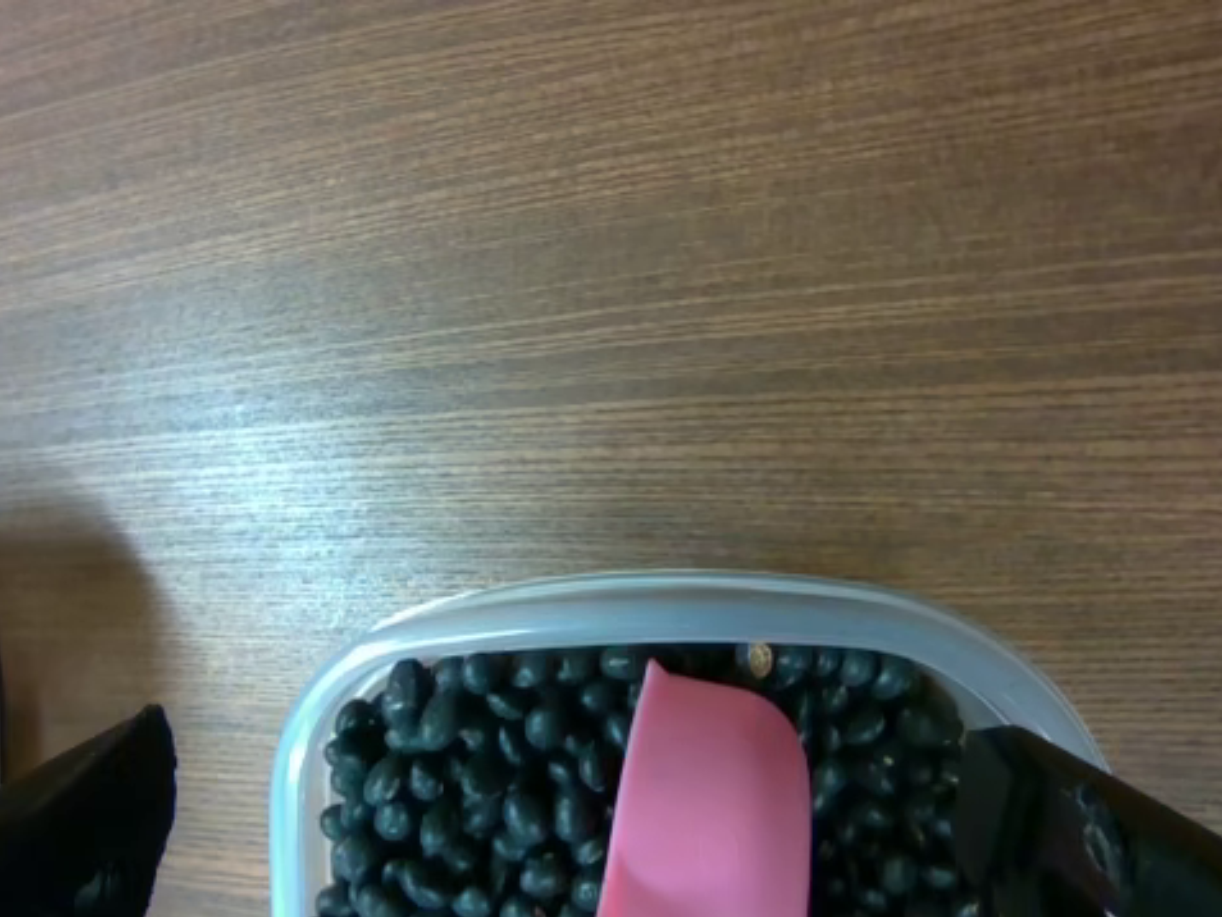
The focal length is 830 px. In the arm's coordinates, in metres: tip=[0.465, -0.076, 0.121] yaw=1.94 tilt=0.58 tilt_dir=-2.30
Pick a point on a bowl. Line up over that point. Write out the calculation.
Bowl: at (669, 605)
Where the gripper would land: (683, 668)
Gap right in the picture ≈ 0.000 m
Gap up in the picture ≈ 0.013 m
Picture right, in the arm's axes = (cos(yaw), sin(yaw)) = (cos(1.94), sin(1.94)) = (-0.361, 0.933)
Picture up, in the arm's axes = (-sin(yaw), cos(yaw)) = (-0.933, -0.361)
Move = gap right * picture right + gap up * picture up = 0.000 * (-0.361, 0.933) + 0.013 * (-0.933, -0.361) = (-0.012, -0.005) m
New position = tip + move = (0.465, -0.076) + (-0.012, -0.005) = (0.453, -0.081) m
Distance to move = sqrt((-0.012)^2 + (-0.005)^2) = 0.013 m
Lined up to begin with (within 0.02 m)? 0.013 < 0.02, so yes
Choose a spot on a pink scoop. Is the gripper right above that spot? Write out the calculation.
Pink scoop: at (708, 841)
Where the gripper would land: (683, 668)
Gap right in the picture ≈ 0.008 m
Gap up in the picture ≈ -0.026 m
Picture right, in the arm's axes = (cos(yaw), sin(yaw)) = (cos(1.94), sin(1.94)) = (-0.361, 0.933)
Picture up, in the arm's axes = (-sin(yaw), cos(yaw)) = (-0.933, -0.361)
Move = gap right * picture right + gap up * picture up = 0.008 * (-0.361, 0.933) + (-0.026) * (-0.933, -0.361) = (0.021, 0.017) m
New position = tip + move = (0.465, -0.076) + (0.021, 0.017) = (0.486, -0.059) m
Distance to move = sqrt(0.021^2 + 0.017^2) = 0.027 m
Lined up (within 0.02 m)? 0.027 >= 0.02, so no
